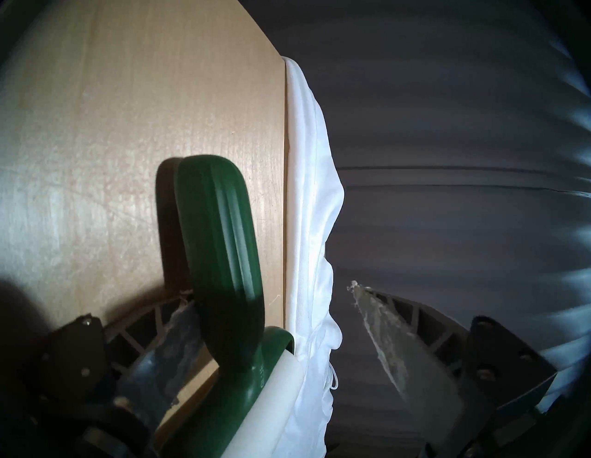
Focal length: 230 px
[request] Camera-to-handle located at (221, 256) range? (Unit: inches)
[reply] 3.1
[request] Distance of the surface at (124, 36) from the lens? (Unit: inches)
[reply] 2.4
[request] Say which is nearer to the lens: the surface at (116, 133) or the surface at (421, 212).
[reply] surface at (116, 133)
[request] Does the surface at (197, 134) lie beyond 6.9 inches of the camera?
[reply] no
